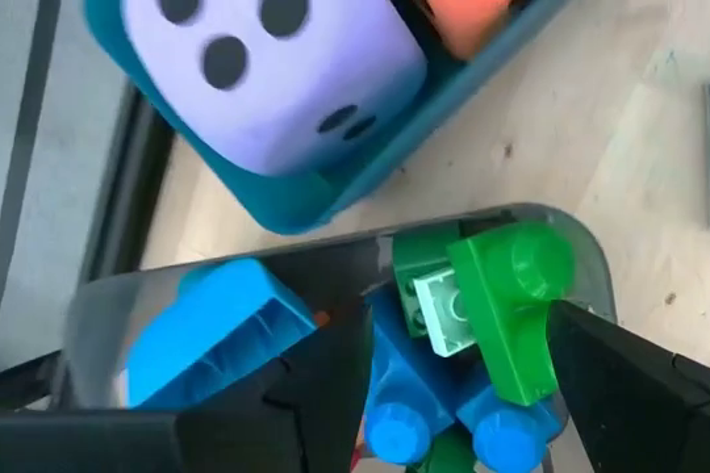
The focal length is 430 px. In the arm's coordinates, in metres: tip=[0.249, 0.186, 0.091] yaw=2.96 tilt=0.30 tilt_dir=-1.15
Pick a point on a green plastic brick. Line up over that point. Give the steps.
Green plastic brick: at (513, 309)
Where the gripper would land: (466, 285)
Error right in the picture: about 0.016 m
Error up in the picture: about -0.007 m
Picture right, in the arm's axes = (cos(yaw), sin(yaw)) = (cos(2.96), sin(2.96)) = (-0.984, 0.181)
Picture up, in the arm's axes = (-sin(yaw), cos(yaw)) = (-0.181, -0.984)
Move = error right * picture right + error up * picture up = 0.016 * (-0.984, 0.181) + (-0.007) * (-0.181, -0.984) = (-0.014, 0.010) m
New position = tip + move = (0.249, 0.186) + (-0.014, 0.010) = (0.235, 0.196) m
Length of the move = sqrt((-0.014)^2 + 0.010^2) = 0.017 m
Already lined up (within 0.02 m)? 0.017 < 0.02, so yes
